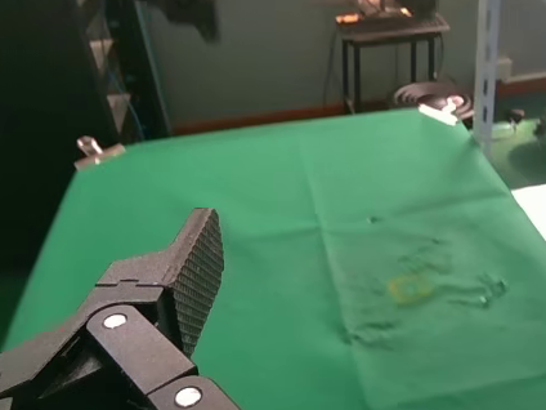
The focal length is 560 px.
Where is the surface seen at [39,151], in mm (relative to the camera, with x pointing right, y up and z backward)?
(-671, 158, -1771)

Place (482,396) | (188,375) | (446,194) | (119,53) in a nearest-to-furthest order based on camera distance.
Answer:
1. (188,375)
2. (482,396)
3. (446,194)
4. (119,53)

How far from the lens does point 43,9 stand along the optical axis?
5.045 ft

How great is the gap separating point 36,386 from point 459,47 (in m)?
2.51

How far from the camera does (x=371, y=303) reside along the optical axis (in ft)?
1.86

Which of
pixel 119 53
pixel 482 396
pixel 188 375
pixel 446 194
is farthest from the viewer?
pixel 119 53

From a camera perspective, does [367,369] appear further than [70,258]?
No

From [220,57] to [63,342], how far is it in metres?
2.36

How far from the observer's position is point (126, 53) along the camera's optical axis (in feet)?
6.77

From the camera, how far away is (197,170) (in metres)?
0.83

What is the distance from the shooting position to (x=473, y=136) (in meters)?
0.79

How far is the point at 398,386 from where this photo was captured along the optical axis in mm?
484

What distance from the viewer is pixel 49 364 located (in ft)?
0.33

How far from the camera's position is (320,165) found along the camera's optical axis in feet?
2.57

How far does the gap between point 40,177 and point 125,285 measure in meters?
1.83

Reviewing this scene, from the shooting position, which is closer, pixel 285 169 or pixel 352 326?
pixel 352 326

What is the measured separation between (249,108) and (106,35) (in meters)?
0.72

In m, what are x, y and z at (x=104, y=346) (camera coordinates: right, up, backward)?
(-0.028, -0.024, -0.101)

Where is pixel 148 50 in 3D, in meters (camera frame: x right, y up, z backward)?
(-0.429, 0.546, -2.073)

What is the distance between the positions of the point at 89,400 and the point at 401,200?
623mm

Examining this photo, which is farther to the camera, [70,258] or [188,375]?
[70,258]

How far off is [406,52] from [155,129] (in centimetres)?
109.1

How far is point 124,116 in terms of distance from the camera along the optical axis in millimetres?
2017
